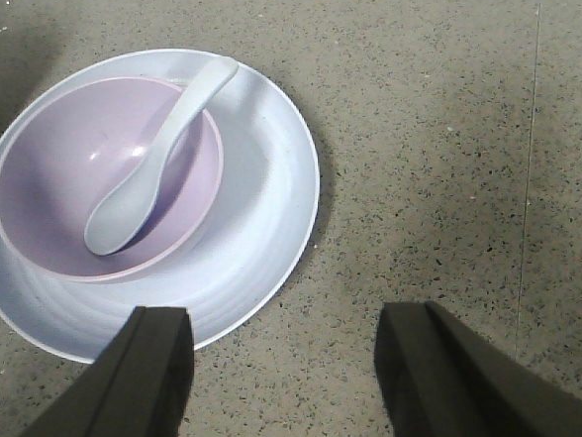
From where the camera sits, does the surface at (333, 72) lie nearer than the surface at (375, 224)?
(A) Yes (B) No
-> B
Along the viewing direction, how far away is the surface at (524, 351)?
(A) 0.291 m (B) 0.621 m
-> A
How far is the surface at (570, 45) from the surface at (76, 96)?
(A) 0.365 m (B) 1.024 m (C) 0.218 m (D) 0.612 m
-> A
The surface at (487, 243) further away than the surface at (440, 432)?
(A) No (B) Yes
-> B
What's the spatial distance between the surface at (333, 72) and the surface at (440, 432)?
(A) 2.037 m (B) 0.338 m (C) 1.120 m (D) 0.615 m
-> B
